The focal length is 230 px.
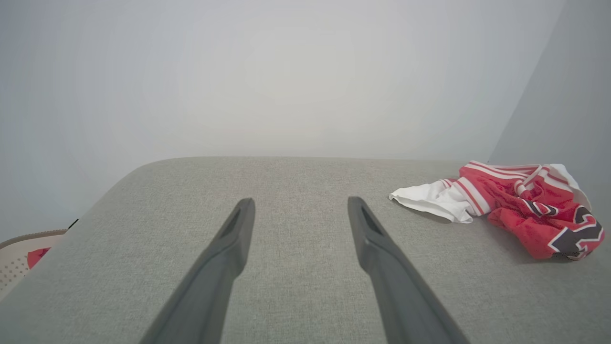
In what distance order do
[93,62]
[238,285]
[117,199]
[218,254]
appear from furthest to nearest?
[93,62] > [117,199] > [238,285] > [218,254]

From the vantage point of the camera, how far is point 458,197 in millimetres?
326

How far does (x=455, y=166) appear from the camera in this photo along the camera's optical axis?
472 millimetres

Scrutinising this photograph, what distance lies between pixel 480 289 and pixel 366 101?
0.496 m

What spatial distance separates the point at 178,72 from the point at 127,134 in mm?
234

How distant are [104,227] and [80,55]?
18.16 inches

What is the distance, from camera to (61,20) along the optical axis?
18.46 inches

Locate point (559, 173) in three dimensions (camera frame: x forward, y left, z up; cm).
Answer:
(28.4, -32.8, -1.0)

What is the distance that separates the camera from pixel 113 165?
2.186 ft

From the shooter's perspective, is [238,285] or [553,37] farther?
[553,37]

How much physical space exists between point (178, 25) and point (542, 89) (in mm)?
992

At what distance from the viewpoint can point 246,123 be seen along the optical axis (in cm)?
63.4

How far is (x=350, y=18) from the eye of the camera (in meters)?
0.523

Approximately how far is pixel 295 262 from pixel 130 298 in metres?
0.166

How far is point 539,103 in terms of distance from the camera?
677 mm

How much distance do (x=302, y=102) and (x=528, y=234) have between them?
50.7cm

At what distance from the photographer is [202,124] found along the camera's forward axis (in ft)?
2.048

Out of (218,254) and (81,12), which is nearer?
(218,254)

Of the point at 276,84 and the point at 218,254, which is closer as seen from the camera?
the point at 218,254

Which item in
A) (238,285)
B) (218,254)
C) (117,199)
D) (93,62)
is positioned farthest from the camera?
(93,62)

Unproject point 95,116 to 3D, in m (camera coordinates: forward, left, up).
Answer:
(0.591, 0.541, 0.128)

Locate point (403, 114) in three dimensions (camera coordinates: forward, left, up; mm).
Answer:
(658, -280, 143)

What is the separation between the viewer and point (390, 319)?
6.4cm
